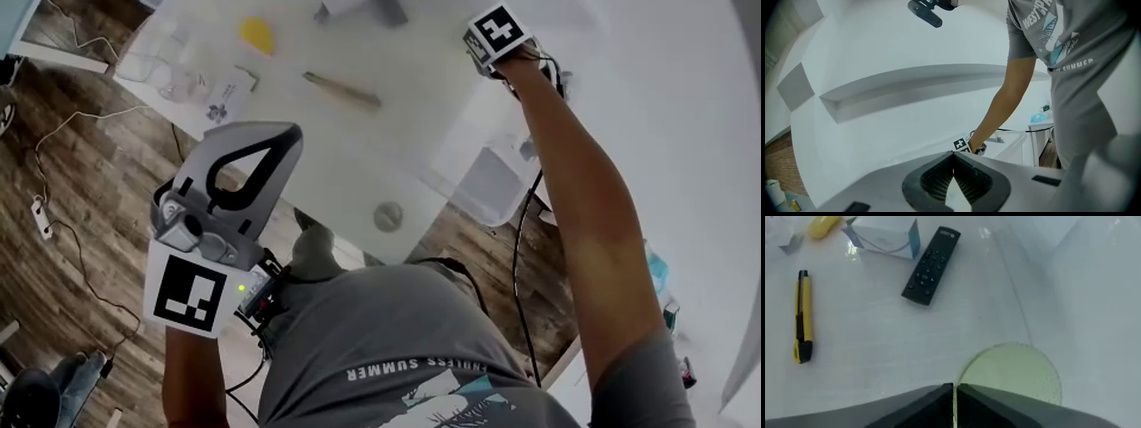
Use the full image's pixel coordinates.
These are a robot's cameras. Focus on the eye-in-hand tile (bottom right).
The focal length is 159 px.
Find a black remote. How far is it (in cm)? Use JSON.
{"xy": [932, 264], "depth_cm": 26.7}
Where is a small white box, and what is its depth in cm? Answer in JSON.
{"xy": [884, 237], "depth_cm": 23.8}
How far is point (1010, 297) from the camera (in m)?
0.275
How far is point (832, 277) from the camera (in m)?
0.250
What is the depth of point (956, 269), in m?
0.282
